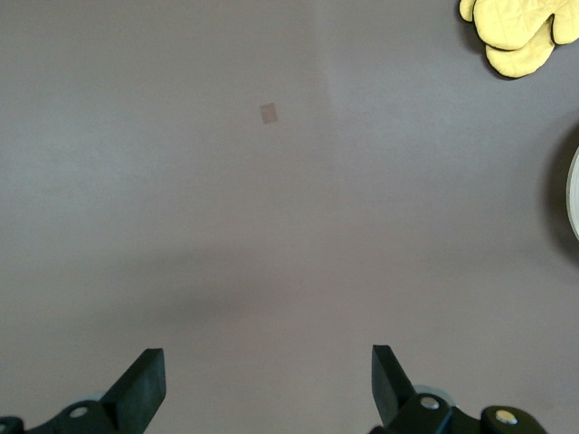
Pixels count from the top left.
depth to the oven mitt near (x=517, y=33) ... 52.1 cm
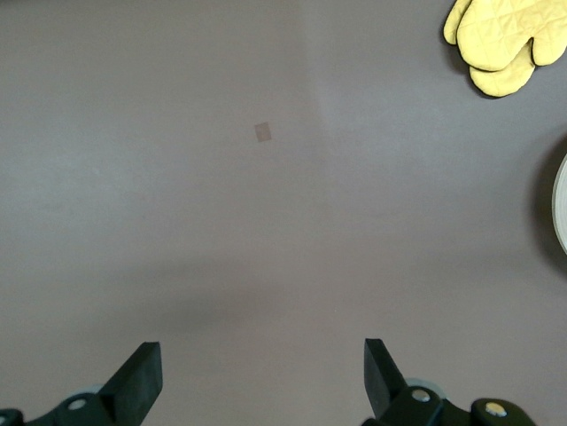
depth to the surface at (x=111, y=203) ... 59.2 cm
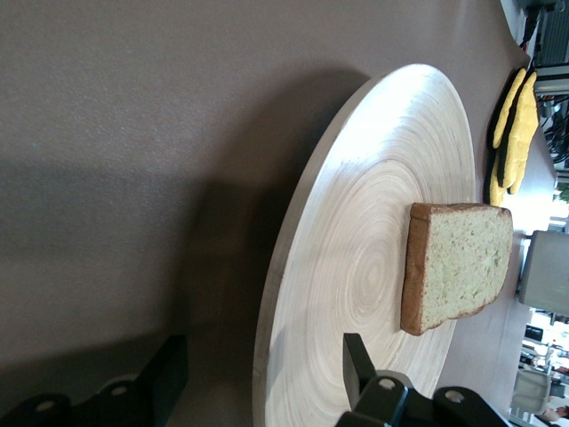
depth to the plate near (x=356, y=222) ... 23.0 cm
